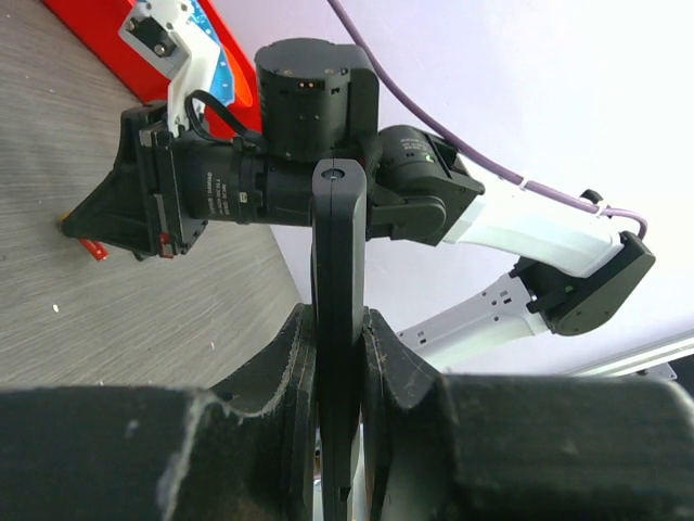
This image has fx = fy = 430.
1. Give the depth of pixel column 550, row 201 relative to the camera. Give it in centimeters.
Pixel column 550, row 201 has a depth from the camera of 36.1 cm.
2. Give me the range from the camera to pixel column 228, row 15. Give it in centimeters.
The depth of pixel column 228, row 15 is 78.6 cm.
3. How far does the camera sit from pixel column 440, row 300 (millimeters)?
The depth of pixel column 440, row 300 is 833 mm.
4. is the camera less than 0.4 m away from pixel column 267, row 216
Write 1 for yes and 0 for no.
1
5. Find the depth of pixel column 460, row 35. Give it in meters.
Looking through the camera, pixel column 460, row 35 is about 0.746 m away.
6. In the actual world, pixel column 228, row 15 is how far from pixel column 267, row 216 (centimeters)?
In the real scene, pixel column 228, row 15 and pixel column 267, row 216 are separated by 67.5 cm, point to point.
